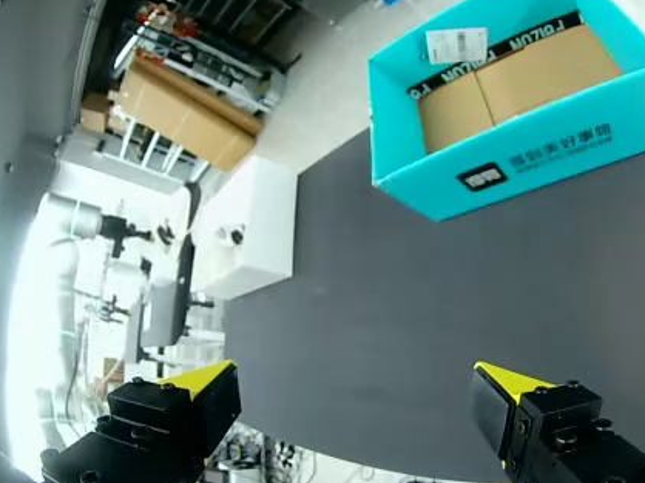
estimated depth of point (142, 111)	316 centimeters
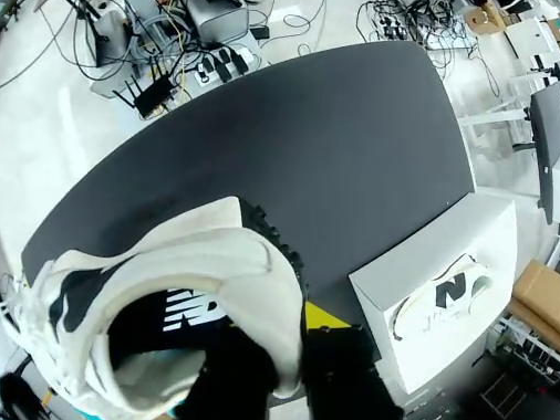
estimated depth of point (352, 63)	36 centimeters
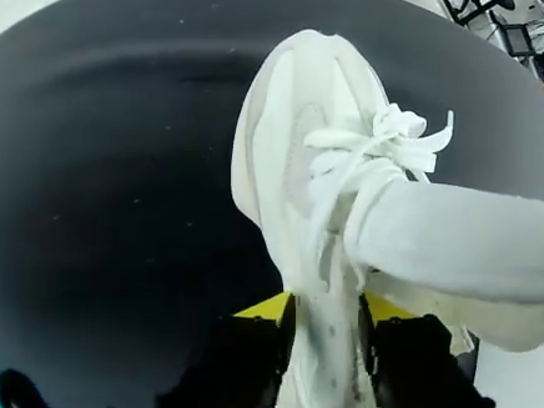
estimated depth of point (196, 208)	17 centimeters
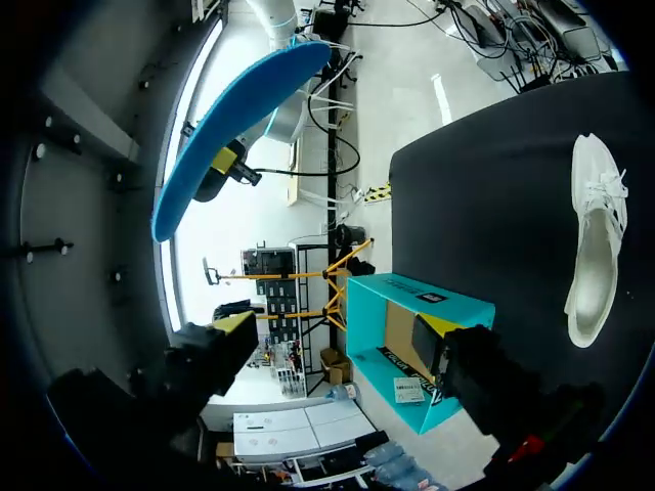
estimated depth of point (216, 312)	206 centimeters
